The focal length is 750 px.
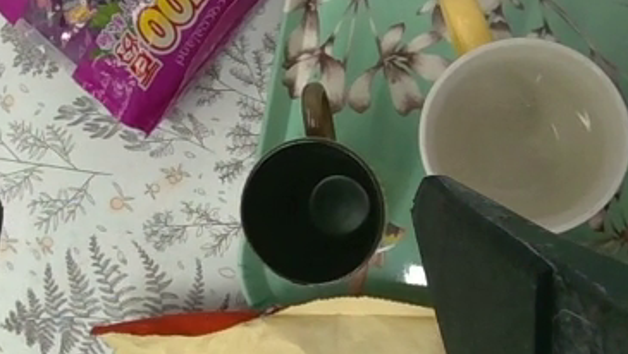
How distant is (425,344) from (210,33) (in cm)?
19.4

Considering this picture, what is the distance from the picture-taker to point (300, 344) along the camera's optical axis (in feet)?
1.310

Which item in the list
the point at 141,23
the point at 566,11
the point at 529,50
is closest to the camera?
the point at 529,50

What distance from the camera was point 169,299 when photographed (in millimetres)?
454

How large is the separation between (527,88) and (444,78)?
0.038 m

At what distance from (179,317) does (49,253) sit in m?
0.111

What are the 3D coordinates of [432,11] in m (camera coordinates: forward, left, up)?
(0.423, -0.066, 0.094)

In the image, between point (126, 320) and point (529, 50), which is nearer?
point (529, 50)

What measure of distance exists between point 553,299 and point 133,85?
324 mm

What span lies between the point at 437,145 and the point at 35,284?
0.944ft

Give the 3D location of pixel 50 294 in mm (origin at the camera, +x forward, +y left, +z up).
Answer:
(470, 169, -76)

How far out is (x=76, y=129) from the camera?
469 mm

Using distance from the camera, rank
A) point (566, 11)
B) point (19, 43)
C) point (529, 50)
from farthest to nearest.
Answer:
point (19, 43), point (566, 11), point (529, 50)

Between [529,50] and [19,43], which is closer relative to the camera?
[529,50]

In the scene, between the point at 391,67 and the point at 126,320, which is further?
the point at 126,320

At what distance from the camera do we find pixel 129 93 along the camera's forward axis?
0.390 m

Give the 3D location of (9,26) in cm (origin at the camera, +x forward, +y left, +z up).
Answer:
(48.0, 20.8, 10.2)

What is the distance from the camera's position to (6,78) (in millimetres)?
480

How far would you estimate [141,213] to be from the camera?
18.06 inches

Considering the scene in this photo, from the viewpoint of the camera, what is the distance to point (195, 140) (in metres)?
0.453

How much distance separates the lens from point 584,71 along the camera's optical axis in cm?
31.1

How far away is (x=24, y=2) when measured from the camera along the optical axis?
39.9 cm

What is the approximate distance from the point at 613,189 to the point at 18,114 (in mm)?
359
